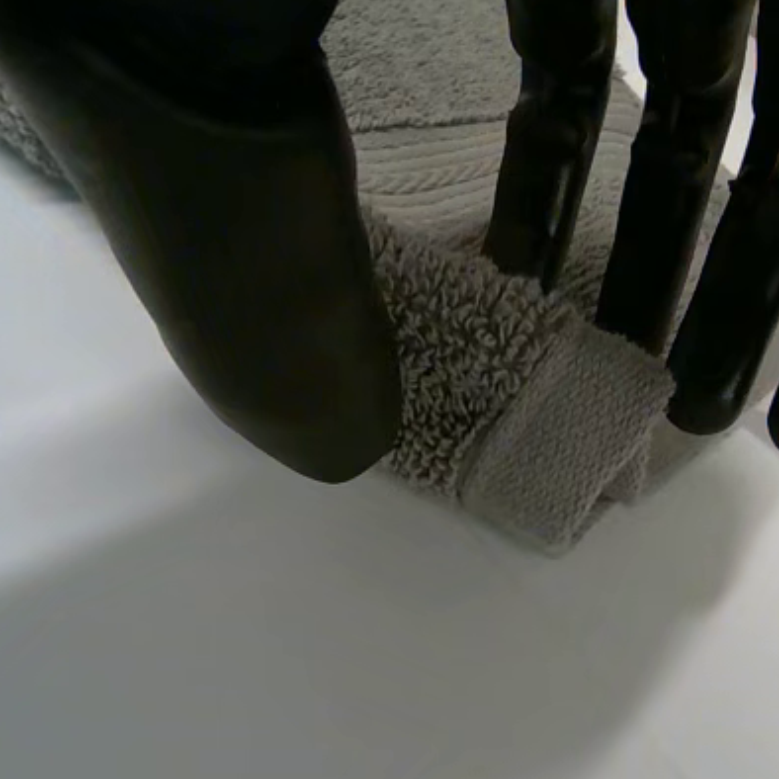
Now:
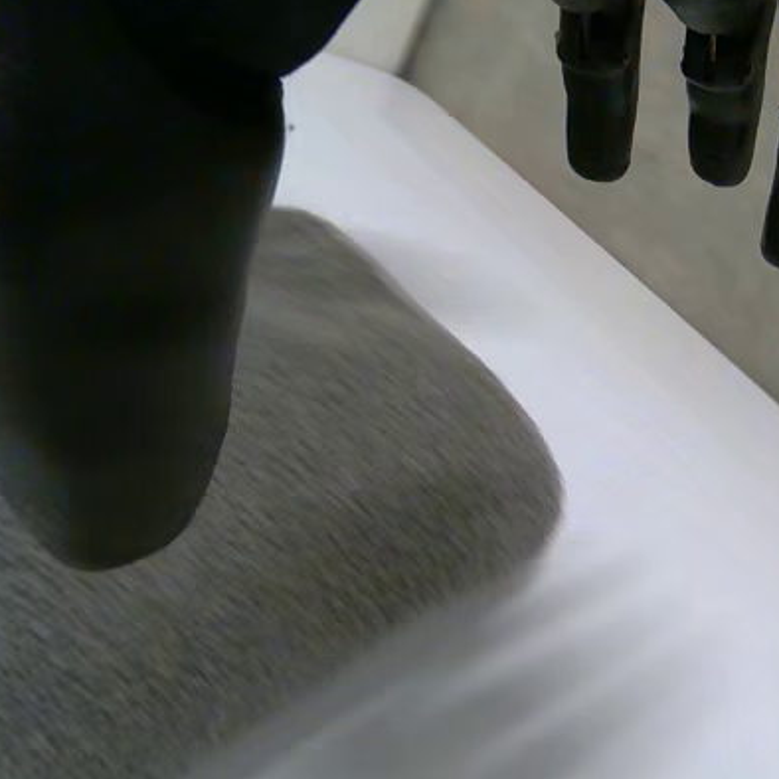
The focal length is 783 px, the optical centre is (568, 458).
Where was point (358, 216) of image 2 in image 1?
out of view
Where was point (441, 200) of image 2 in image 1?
out of view
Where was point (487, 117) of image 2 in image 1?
out of view
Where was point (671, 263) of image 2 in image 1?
out of view
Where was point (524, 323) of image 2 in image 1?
out of view
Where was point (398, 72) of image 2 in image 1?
out of view
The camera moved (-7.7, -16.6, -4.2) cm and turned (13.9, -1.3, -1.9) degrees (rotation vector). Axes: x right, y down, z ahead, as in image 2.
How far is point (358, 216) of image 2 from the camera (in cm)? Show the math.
Match in image 1: out of view, so can't triangulate
Estimated depth: about 56.6 cm
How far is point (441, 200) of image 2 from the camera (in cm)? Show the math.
Match in image 1: out of view, so can't triangulate
Estimated depth: about 67.2 cm
